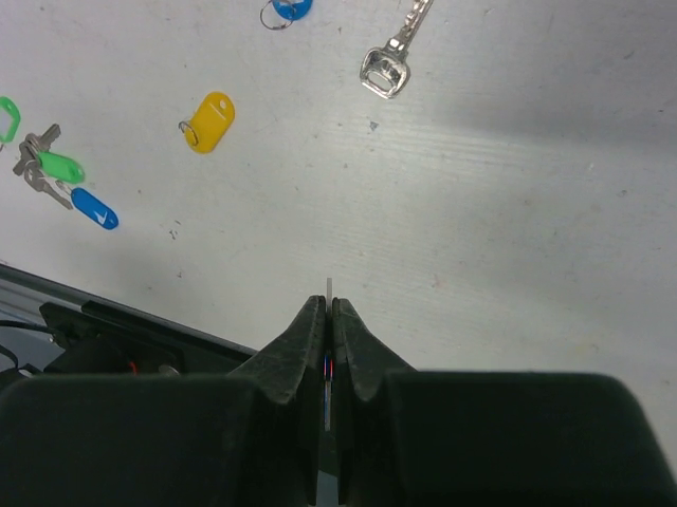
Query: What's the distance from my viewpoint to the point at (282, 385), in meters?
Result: It's about 0.072 m away.
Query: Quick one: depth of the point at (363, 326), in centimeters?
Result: 11.2 cm or so.
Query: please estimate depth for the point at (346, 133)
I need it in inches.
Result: About 9.5 in from the camera.
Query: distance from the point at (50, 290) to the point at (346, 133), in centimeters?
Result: Roughly 42.4 cm in a straight line.
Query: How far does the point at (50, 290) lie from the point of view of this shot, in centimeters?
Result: It's roughly 47.5 cm from the lens.
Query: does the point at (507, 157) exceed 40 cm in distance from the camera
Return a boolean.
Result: false
